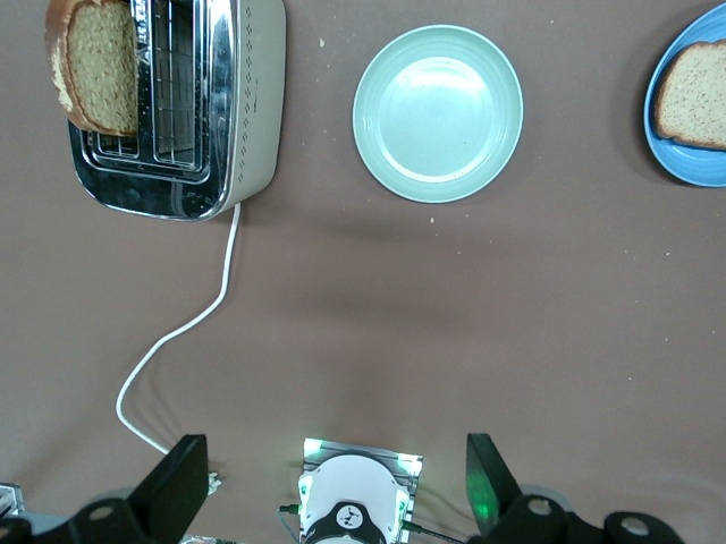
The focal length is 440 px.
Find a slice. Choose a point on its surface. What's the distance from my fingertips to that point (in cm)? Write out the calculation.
Where the fingertips would meet: at (339, 442), depth ~ 16.4 cm
Slice: at (89, 33), depth ~ 33.9 cm
Ahead = object depth - fingertip depth = 33.9 - 16.4 = 17.5 cm
Right of the fingertips ~ -20.6 cm
Down from the fingertips ~ -25.2 cm
Distance = sqrt(ahead**2 + right**2 + down**2) = sqrt(17.5**2 + (-20.6)**2 + (-25.2)**2) = 37.0 cm
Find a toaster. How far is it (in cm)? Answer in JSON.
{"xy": [210, 56], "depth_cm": 36.3}
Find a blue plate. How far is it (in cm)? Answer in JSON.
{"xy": [699, 167], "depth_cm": 52.6}
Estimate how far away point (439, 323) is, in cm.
63.2
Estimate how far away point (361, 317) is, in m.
0.638
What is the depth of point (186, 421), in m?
0.729
